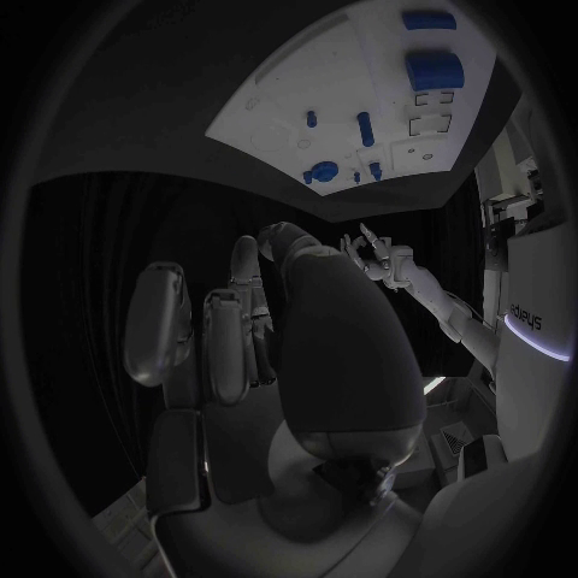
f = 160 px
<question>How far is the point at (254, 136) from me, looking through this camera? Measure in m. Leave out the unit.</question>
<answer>0.207</answer>
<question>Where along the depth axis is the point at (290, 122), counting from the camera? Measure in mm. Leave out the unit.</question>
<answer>187</answer>
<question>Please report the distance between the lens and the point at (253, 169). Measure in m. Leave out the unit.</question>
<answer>0.305</answer>
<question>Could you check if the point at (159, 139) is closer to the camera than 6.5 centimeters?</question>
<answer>Nope.</answer>
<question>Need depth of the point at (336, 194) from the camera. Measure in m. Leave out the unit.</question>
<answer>0.476</answer>
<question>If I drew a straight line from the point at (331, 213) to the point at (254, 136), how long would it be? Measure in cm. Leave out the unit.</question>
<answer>53.9</answer>
